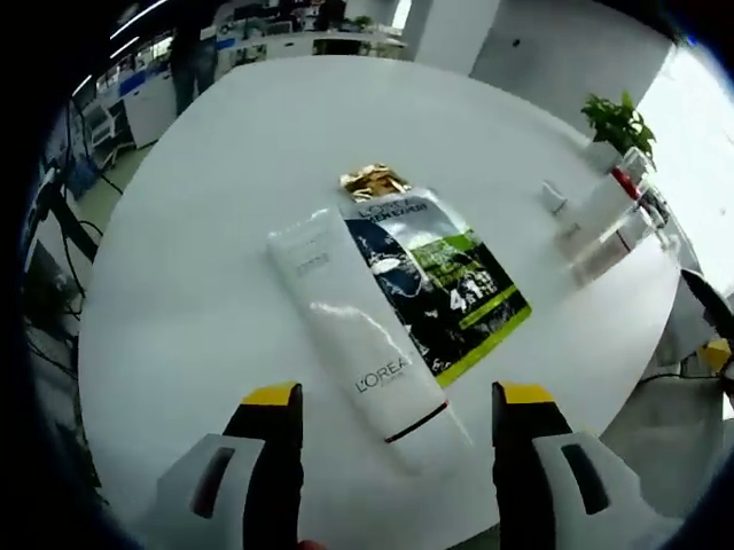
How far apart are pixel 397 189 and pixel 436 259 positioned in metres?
0.086

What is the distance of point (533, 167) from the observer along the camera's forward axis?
35.3 centimetres

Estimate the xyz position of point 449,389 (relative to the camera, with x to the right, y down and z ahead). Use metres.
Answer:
(0.039, 0.071, 0.149)

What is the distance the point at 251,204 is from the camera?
186 mm

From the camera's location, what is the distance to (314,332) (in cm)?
14.7

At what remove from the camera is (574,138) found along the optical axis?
0.781 meters

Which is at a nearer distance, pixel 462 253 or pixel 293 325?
pixel 293 325

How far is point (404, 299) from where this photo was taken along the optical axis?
0.167 meters

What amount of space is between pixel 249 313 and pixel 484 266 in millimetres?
189

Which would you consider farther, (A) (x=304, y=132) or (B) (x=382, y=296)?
(A) (x=304, y=132)

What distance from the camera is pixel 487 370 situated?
0.160 m

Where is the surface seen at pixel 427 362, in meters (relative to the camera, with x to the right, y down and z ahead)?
(0.023, 0.052, 0.150)

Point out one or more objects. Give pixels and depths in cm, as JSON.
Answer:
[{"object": "desk", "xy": [207, 229], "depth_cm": 16.5}]

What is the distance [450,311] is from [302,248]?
11.5cm

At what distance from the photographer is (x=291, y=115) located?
27.7 cm

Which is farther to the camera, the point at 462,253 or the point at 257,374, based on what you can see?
the point at 462,253

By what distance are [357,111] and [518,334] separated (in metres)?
0.371

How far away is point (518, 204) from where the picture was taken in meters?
0.270
